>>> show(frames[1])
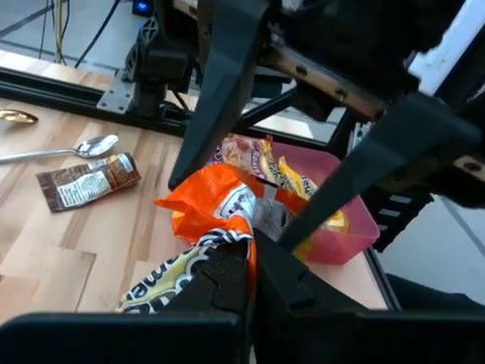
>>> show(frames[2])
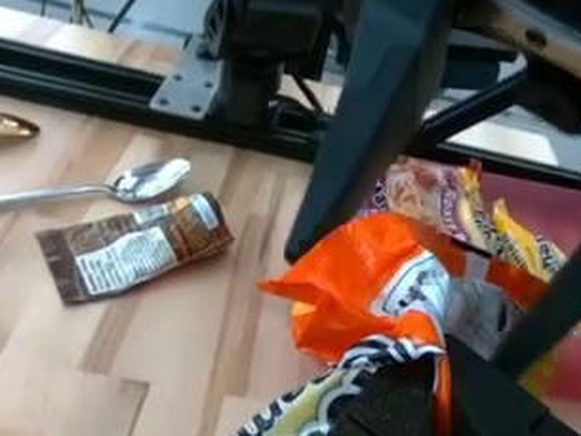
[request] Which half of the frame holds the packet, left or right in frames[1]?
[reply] left
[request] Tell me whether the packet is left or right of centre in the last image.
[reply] left
